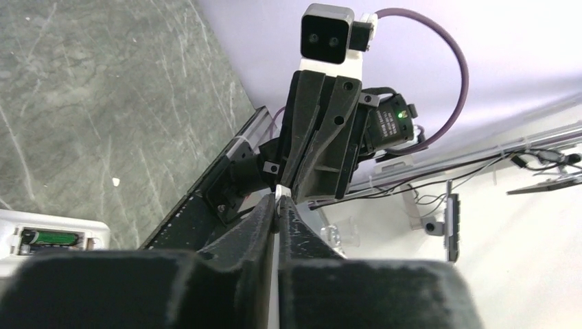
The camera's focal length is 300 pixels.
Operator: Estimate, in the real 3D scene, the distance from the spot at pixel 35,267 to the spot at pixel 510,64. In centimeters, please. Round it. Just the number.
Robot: 86
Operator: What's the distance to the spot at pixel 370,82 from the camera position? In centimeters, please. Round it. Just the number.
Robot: 69
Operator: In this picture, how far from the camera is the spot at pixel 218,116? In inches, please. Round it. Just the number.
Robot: 22
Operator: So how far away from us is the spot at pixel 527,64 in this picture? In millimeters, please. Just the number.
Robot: 665
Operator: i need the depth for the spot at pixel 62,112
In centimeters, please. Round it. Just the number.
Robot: 30
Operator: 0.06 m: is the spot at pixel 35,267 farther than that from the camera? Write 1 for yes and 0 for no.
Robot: 0
